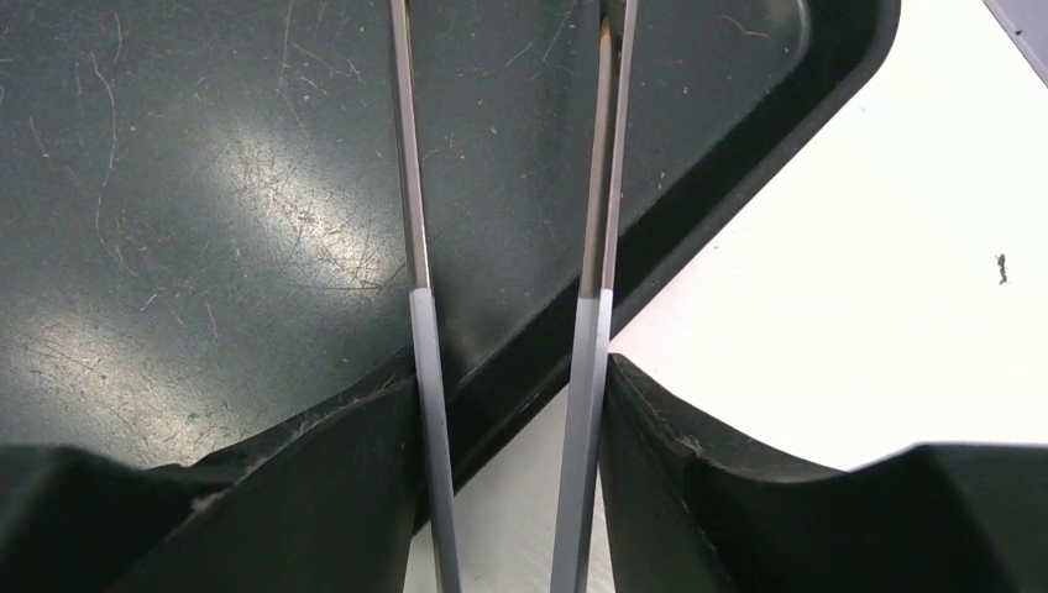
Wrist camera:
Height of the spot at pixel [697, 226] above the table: 2 cm
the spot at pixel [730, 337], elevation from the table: 0 cm
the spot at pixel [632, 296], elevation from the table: 2 cm
